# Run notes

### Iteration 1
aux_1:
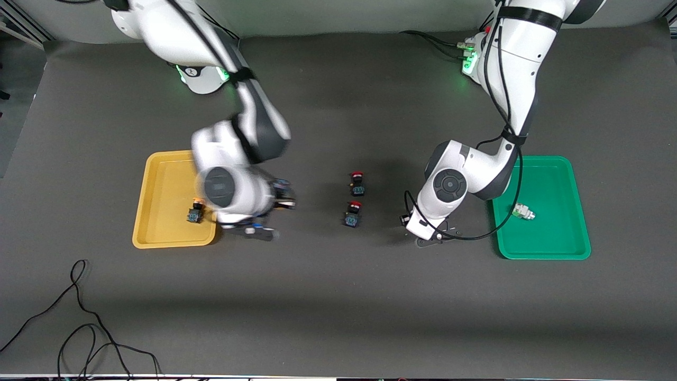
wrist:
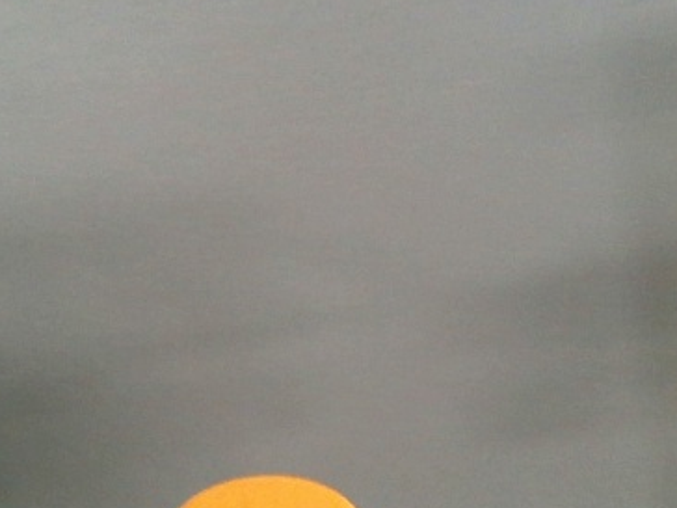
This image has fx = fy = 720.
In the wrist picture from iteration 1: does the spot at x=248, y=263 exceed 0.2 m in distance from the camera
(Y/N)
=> Y.

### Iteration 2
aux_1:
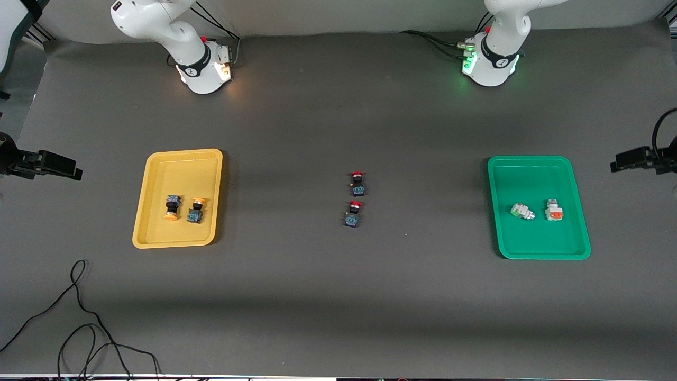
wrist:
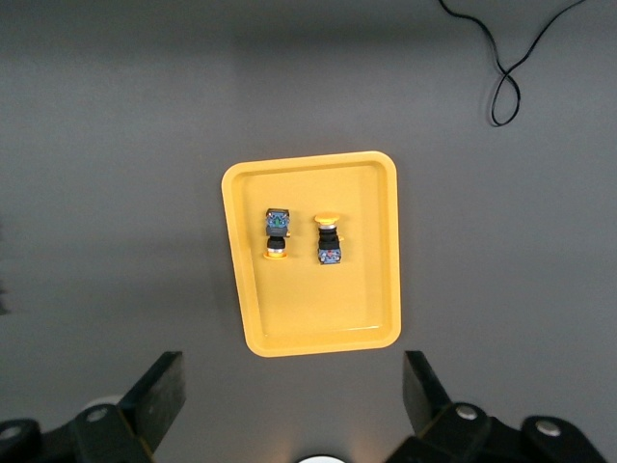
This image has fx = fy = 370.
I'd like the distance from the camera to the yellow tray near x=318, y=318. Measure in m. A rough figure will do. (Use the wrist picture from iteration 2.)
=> Approximately 0.66 m.
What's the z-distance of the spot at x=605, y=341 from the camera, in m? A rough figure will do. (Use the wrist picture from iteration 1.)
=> Approximately 0.34 m.
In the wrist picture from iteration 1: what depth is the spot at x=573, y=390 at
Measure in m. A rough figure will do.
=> Approximately 0.35 m.
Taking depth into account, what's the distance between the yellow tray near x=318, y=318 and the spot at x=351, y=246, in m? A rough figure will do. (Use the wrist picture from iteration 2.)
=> Approximately 0.14 m.
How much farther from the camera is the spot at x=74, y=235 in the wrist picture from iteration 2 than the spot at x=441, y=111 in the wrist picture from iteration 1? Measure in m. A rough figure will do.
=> 0.32 m.
